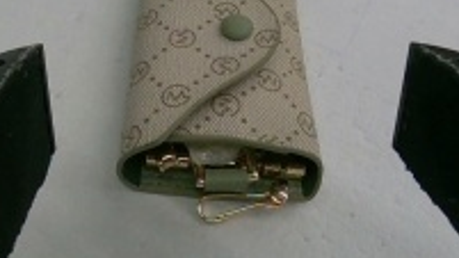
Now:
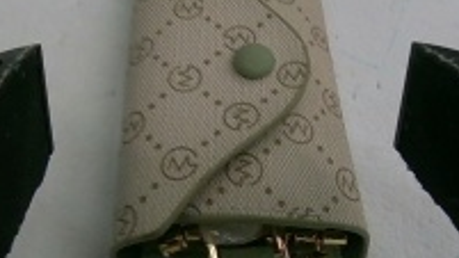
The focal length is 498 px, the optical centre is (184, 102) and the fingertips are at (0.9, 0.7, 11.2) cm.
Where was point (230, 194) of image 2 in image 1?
[214, 121]
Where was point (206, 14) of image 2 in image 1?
out of view
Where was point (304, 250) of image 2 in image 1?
[271, 179]
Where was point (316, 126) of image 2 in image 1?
[284, 80]
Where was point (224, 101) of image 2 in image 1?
[212, 55]
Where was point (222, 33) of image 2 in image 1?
[213, 7]
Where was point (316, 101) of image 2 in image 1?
[285, 63]
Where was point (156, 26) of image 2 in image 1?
[160, 1]
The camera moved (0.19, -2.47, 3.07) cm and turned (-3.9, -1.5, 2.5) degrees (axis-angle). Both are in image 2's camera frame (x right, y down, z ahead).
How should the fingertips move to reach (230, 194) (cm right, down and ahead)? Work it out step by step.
In image 1: (214, 121)
Lens distortion: small
Without the rotation = (214, 121) rotated by (3.9, 1.5, -2.5) degrees = (227, 85)
Disparity in y = 85 - 194 = -109 px
Pixels from centre = 85 - 102 = -17 px
Depth = (focal length * move down - pixels from centre * move ahead) / disparity = (498 * (-2.47) - (-17) * 3.07) / (-109) = (-1230.06 - (-52.19)) / (-109) = -1177.87 / (-109) = 10.8 cm
Right of the camera = (x - centre x) * depth / focal length = (230 - 184) * 10.8 / 498 = 1.0 cm
Down from the camera = (y - centre y) * depth / focal length = (194 - 102) * 10.8 / 498 = 2.0 cm
Offset = (right, down, depth) - fingertips = (1.0, 2.0, 10.8) - (0.9, 0.7, 11.2) = (0.1, 1.3, -0.4) cm
Between the fingers? maybe
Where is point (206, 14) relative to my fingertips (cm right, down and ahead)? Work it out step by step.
In image 1: out of view, so can't triangulate
Estimated depth: about 13.2 cm
Right of the camera = (x - centre x) * depth / focal length = (206 - 184) * 13.2 / 498 = 0.6 cm
Down from the camera = (y - centre y) * depth / focal length = (14 - 102) * 13.2 / 498 = -2.3 cm
Offset = (right, down, depth) - fingertips = (0.6, -2.3, 13.2) - (0.9, 0.7, 11.2) = (-0.3, -3.0, 2.0) cm
Between the fingers? no
